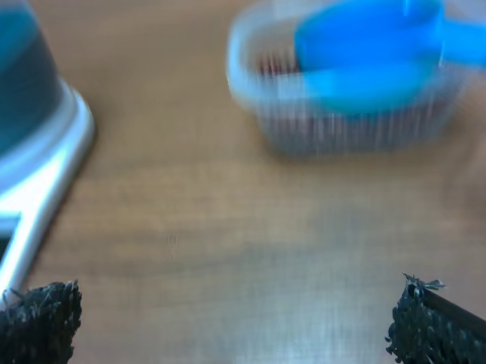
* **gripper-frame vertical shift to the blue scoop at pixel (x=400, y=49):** 2.5 inches up
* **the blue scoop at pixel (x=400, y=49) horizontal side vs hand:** right
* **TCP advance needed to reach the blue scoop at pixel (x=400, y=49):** 4.6 inches
